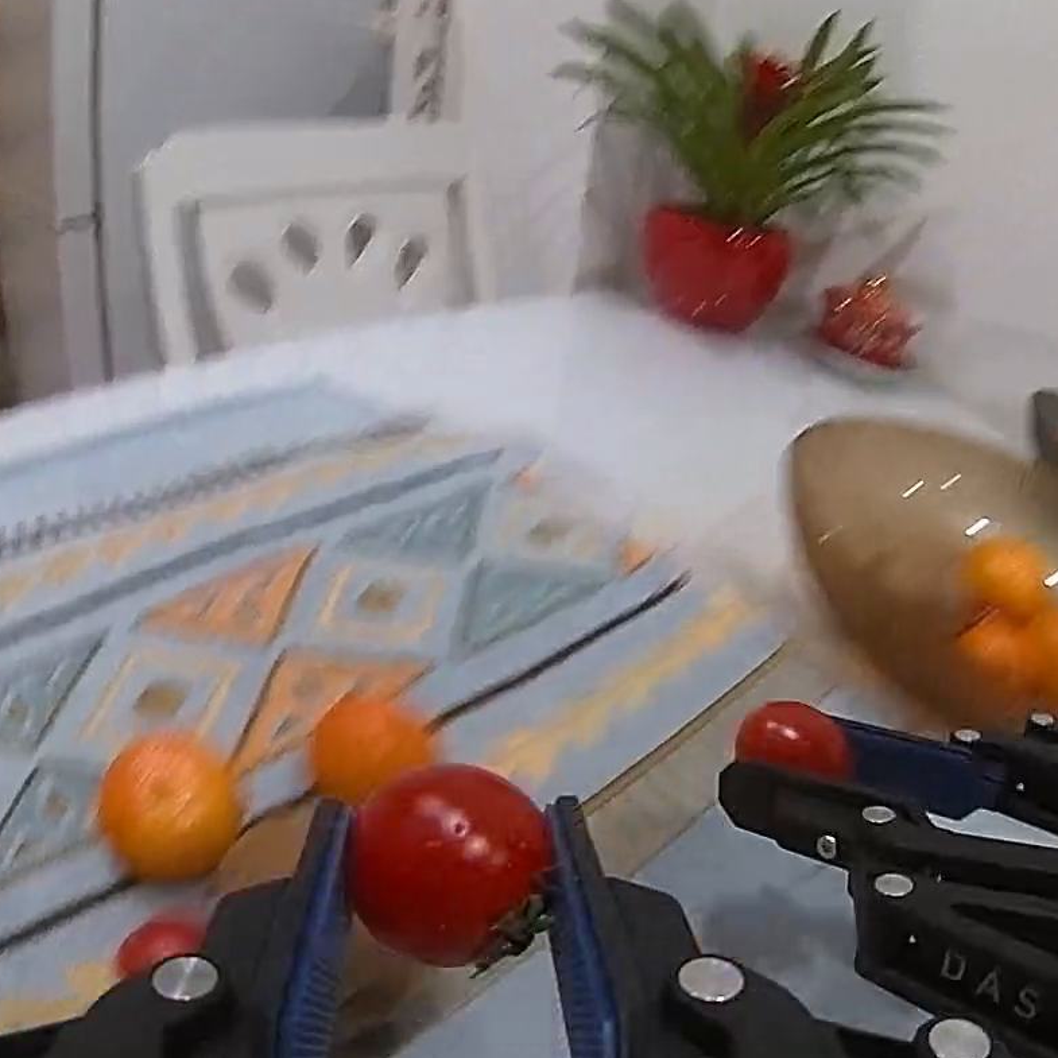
### If you nudge a selection box from the potted plant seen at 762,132 to the red tomato seen at 446,861 on this image using arrow keys, do you press right or left?
left

### Looking from the camera, where would a wedge on the red tomato seen at 446,861 stop it from drifting sideways into the potted plant, right or left?
right

### Sorting items by how far they are from the camera, farthest first, does the red tomato seen at 446,861 come after the potted plant?
yes

